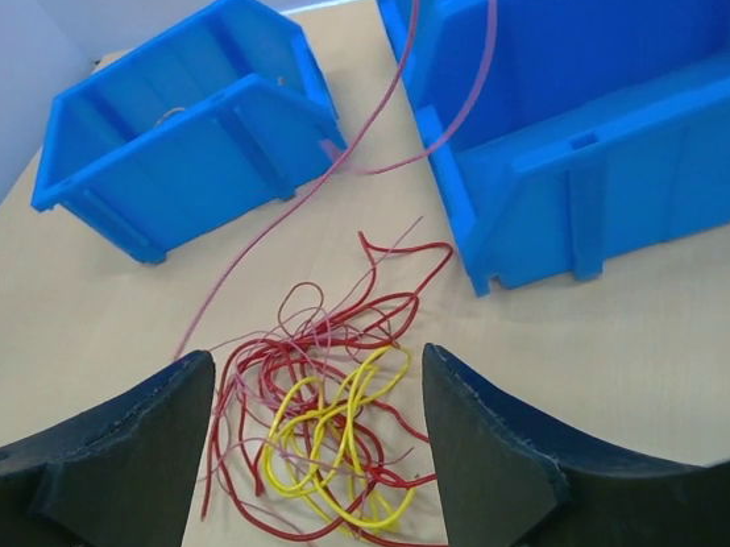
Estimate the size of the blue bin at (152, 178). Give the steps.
Physical size ≈ 23.8 cm
Edges: (68, 209), (315, 62)
Apparent size = √((315 - 68)² + (209 - 62)²) = 287 px
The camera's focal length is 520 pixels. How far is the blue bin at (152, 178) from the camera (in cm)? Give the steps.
Depth = focal length × physical size / apparent size = 520 × 23.8 / 287 = 43.1 cm
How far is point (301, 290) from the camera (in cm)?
39.4
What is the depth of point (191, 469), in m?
0.126
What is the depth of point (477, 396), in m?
0.104
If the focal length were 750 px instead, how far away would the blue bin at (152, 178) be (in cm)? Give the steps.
Depth = focal length × physical size / apparent size = 750 × 23.8 / 287 = 62.2 cm
